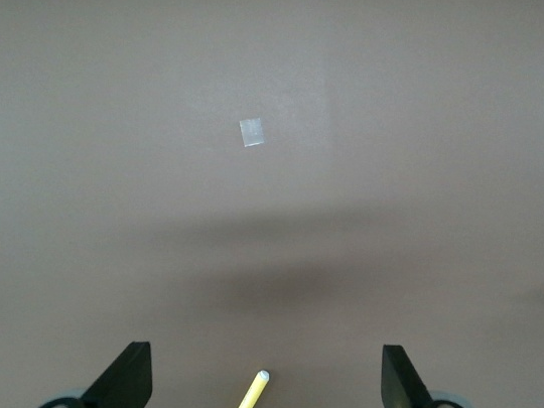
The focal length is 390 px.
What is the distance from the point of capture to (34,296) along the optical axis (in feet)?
1.587

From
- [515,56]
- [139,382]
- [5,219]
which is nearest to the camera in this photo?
[139,382]

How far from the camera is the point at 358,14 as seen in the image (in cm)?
43.7

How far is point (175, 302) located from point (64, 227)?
0.158m

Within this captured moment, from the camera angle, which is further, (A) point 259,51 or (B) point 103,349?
(B) point 103,349

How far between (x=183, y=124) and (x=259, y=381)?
1.064 ft

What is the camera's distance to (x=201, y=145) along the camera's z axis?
45.8 centimetres

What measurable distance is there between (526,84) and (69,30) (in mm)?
529

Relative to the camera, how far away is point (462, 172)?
458 mm

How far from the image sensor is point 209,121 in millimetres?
455

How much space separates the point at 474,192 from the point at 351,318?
0.217 metres

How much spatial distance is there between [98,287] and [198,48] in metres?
0.307

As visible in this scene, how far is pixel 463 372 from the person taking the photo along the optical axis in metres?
0.490

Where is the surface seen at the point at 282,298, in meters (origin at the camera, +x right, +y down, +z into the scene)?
(0.013, 0.117, 0.480)

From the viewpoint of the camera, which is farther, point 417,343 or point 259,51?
point 417,343

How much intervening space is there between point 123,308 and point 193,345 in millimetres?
97

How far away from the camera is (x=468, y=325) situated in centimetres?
48.2

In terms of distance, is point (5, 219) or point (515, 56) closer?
point (515, 56)

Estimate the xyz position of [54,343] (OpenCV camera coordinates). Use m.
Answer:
(-0.267, 0.171, 0.491)

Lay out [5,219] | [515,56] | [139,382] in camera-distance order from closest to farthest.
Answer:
[139,382], [515,56], [5,219]

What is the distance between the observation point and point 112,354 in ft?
1.614

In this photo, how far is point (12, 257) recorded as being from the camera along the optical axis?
478 mm

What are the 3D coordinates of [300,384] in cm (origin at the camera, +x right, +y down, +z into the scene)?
(3.7, 23.0, 49.4)
